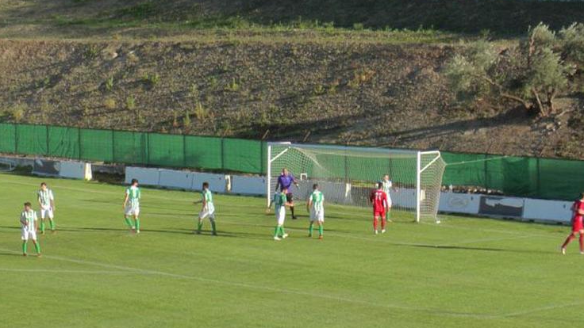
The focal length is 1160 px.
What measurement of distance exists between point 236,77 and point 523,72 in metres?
20.7

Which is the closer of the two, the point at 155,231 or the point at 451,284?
the point at 451,284

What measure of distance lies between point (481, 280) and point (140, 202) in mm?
22430

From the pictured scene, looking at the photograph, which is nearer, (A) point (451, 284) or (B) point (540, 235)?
(A) point (451, 284)

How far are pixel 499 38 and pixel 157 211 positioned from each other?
3124 centimetres

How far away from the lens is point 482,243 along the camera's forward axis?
39.0 metres

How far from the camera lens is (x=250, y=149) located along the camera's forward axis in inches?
2311

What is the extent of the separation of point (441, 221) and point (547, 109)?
62.6ft

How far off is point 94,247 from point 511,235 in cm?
1462

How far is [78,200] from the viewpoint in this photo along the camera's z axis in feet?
168

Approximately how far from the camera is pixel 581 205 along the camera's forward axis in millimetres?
35604

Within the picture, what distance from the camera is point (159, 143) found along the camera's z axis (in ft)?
204

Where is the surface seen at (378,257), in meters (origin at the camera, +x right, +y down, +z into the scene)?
(2.66, 2.88, 35.51)

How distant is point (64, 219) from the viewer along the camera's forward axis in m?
44.8

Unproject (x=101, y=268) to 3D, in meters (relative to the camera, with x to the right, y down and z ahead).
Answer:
(-5.52, 3.02, 33.58)

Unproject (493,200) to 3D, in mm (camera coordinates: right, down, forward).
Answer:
(8104, 1455, 46792)

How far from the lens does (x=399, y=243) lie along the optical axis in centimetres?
3860

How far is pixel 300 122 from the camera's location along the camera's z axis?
2641 inches

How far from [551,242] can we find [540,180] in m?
10.5

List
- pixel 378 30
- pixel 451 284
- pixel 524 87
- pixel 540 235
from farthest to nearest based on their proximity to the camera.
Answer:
pixel 378 30 > pixel 524 87 > pixel 540 235 > pixel 451 284

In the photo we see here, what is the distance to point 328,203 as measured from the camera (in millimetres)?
49018

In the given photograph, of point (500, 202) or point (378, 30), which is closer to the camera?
point (500, 202)

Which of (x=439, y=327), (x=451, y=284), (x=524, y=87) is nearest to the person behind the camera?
(x=439, y=327)
